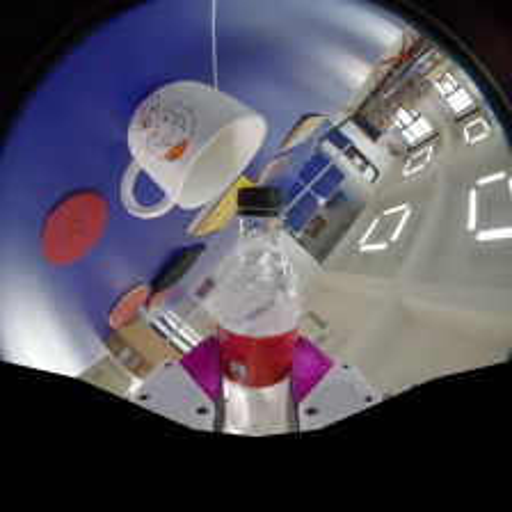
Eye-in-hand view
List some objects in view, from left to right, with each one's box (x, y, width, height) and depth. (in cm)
1. cardboard box: [105, 318, 76, 61], 50.1 cm
2. red round coaster: [107, 286, 42, 43], 42.5 cm
3. white mug: [121, 82, 146, 137], 10.3 cm
4. red round coaster: [146, 286, 28, 27], 65.2 cm
5. yellow book: [187, 176, 67, 59], 52.7 cm

